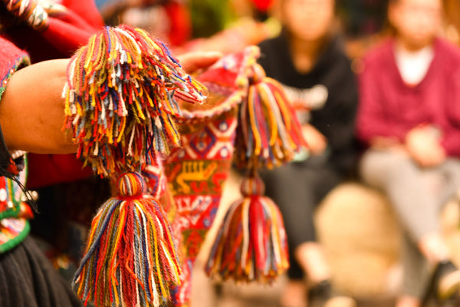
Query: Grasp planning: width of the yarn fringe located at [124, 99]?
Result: about 130 millimeters
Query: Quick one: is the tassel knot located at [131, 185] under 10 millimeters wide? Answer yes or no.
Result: no
